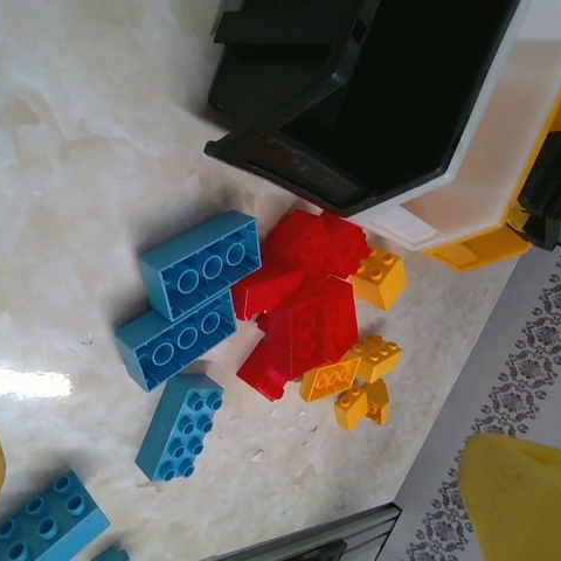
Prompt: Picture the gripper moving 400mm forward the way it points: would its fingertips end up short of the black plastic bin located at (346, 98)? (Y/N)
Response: N

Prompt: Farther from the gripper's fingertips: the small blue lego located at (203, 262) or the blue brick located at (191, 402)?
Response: the blue brick

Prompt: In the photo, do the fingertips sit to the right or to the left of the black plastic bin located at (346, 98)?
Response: left

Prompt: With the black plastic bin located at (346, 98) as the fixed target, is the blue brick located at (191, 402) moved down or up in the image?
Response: up

